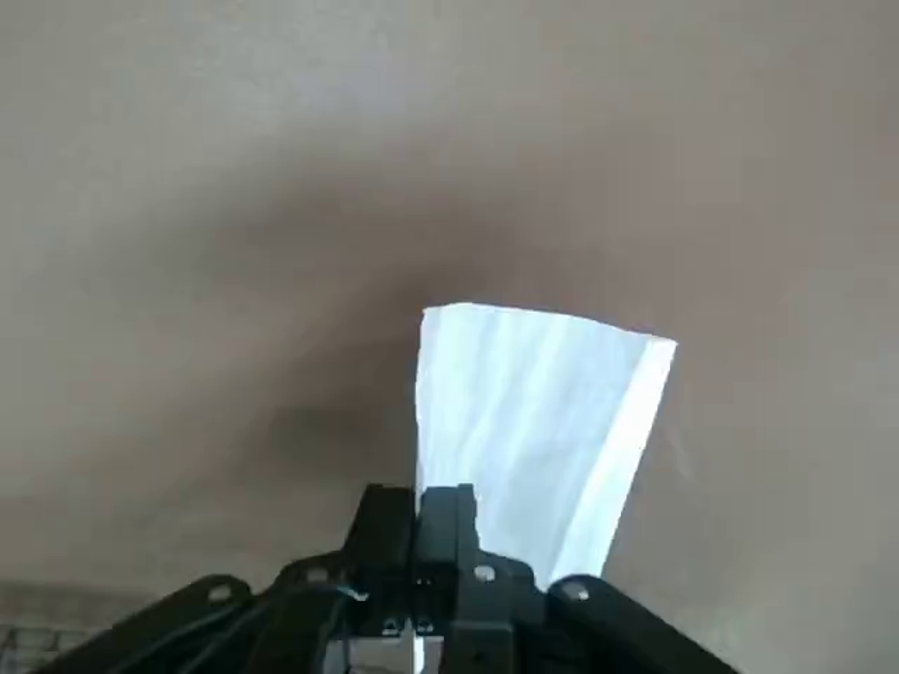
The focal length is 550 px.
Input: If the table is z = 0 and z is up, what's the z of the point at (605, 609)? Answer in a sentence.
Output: The point at (605, 609) is 11.6 centimeters above the table.
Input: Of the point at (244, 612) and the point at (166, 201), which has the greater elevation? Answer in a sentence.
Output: The one that's higher is the point at (244, 612).
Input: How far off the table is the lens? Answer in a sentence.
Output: The camera is 18.1 centimeters above the table.
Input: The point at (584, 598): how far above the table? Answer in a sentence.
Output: Measured up from the table, the point at (584, 598) is at 11.3 centimeters.
